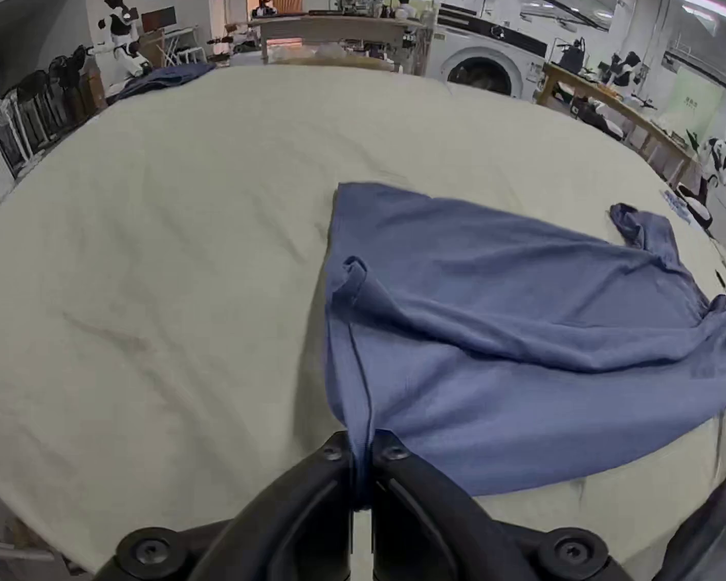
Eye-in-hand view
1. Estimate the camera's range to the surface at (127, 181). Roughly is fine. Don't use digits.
Twenty-nine centimetres.
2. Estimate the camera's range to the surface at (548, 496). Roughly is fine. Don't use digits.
Fourteen centimetres.
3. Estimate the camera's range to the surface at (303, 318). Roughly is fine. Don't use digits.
Twenty-one centimetres.
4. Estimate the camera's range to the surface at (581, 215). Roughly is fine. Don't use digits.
Thirty-six centimetres.
